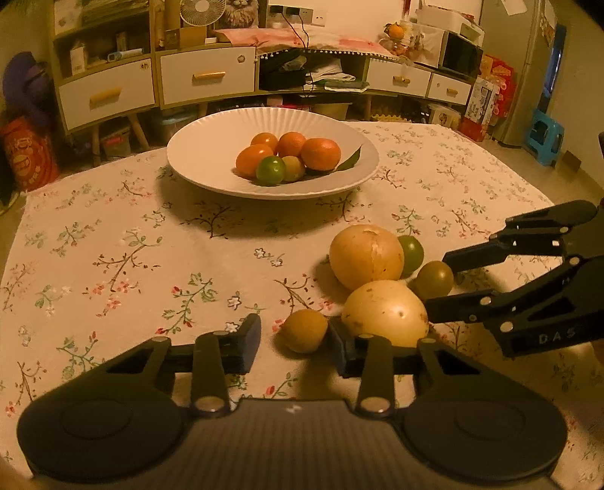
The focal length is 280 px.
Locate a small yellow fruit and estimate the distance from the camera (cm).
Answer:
(305,330), 14.5 cm

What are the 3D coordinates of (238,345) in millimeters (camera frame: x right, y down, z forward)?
(-22, 35, 107)

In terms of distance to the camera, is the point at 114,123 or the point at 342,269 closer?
the point at 342,269

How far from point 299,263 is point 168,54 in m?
0.991

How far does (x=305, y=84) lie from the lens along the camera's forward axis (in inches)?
40.58

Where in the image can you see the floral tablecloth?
(113, 264)

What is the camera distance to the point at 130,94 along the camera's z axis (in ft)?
2.485

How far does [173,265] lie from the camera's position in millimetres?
192

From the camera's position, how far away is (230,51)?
81.1 cm

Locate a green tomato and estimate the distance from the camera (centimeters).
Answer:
[412,253], 19.9 centimeters

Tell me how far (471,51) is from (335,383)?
6.496 ft

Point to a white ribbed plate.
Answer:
[211,151]

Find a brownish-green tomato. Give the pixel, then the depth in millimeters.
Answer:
(435, 279), 181 millimeters

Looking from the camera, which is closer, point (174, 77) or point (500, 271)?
point (500, 271)

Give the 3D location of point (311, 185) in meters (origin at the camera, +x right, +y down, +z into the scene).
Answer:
(0.016, -0.063, 0.239)

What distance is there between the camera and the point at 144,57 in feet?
2.244

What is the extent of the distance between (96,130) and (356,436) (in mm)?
1194

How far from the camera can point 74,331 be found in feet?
0.461

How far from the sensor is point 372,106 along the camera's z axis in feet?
4.400

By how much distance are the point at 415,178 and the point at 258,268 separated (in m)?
0.236

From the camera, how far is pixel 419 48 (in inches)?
46.62

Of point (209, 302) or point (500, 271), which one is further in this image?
point (500, 271)
